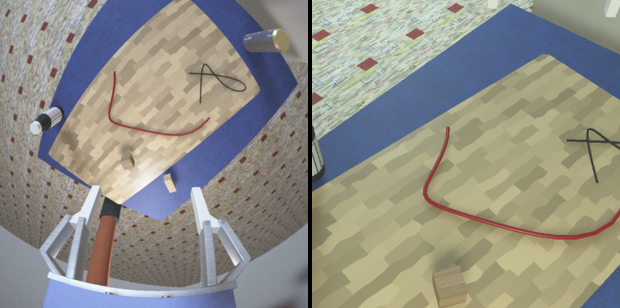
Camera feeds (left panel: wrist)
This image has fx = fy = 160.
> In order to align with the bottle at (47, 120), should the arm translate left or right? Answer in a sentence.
Relative to my fingers, the bottle at (47, 120) is on my left.
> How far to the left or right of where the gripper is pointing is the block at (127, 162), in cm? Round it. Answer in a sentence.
The off-center distance of the block at (127, 162) from the gripper centerline is 7 cm to the left.
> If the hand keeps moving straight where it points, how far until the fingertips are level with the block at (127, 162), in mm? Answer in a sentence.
Measured along the approach axis, the fingertips are short of the block at (127, 162) by 251 mm.
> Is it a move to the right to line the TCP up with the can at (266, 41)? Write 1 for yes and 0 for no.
1
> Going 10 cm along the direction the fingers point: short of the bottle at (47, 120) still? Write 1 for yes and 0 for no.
1
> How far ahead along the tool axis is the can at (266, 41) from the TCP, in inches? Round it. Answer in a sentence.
Counting only the direction the gripper points, the can at (266, 41) is ahead of the jaw tips by 7 in.
